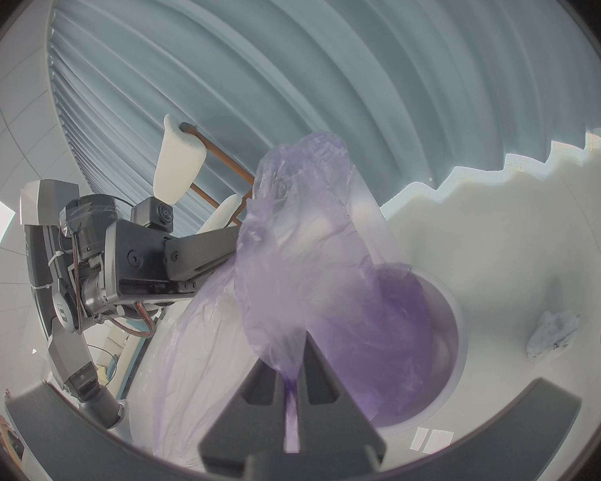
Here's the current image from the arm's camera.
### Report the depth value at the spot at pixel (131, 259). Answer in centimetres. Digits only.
8

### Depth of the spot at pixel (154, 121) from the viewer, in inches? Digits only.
25

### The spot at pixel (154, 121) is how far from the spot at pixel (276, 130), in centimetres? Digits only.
68

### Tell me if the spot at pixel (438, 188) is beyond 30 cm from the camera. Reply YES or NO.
YES

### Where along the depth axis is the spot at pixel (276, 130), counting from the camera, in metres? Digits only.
0.54

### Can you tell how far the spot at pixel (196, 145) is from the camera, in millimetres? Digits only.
473

